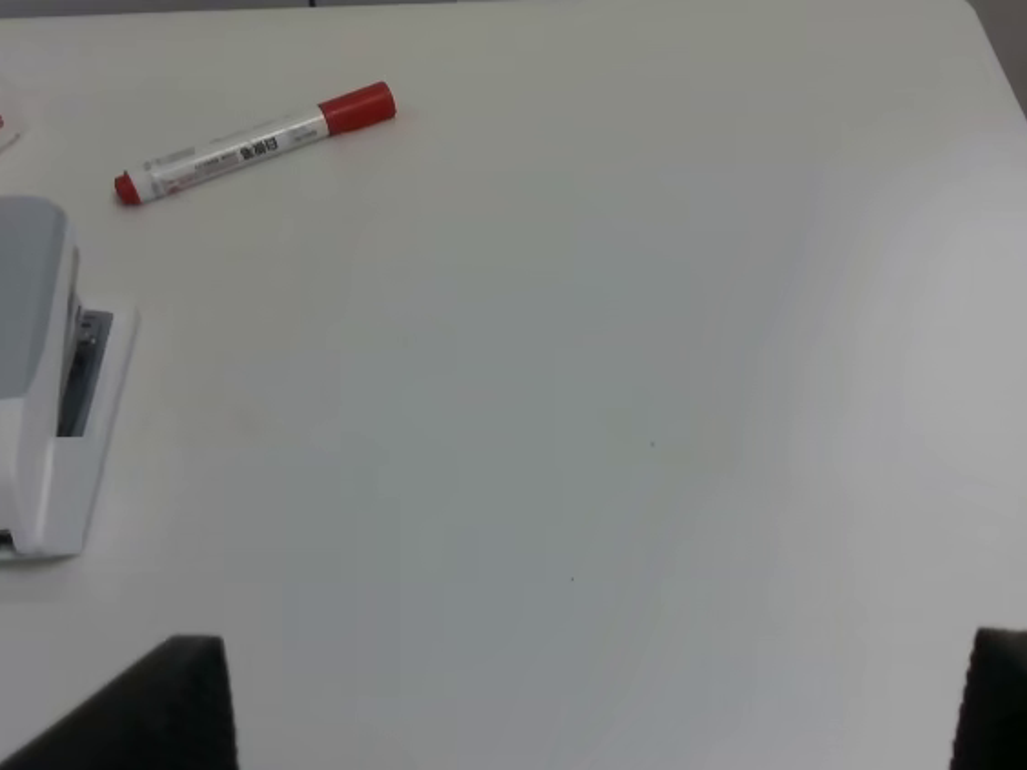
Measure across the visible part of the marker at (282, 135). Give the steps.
Actual size ~ 14.5 cm
Edges: (115, 194), (392, 98)
Size in pixels = sqrt((392 - 115)**2 + (194 - 98)**2) = 293 px
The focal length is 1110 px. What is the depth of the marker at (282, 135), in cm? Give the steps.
Depth = focal length * actual size / size in pixels = 1110 * 14.5 / 293 = 54.9 cm
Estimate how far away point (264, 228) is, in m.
0.542
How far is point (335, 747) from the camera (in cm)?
38.5
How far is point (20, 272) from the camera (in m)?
0.427
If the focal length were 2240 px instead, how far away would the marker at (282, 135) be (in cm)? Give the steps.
Depth = focal length * actual size / size in pixels = 2240 * 14.5 / 293 = 110.9 cm
